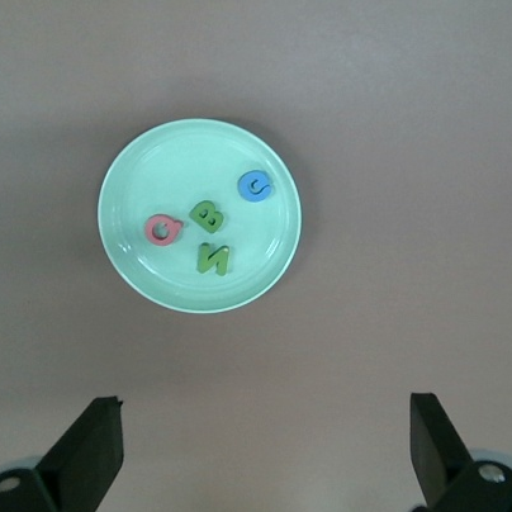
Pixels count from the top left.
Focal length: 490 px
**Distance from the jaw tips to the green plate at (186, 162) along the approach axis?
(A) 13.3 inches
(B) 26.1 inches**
A

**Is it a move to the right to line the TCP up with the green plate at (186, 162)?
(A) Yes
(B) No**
B

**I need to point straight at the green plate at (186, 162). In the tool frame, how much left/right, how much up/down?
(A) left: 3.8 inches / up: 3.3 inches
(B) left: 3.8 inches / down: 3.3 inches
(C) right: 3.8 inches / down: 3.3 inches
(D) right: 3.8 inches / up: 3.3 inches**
A

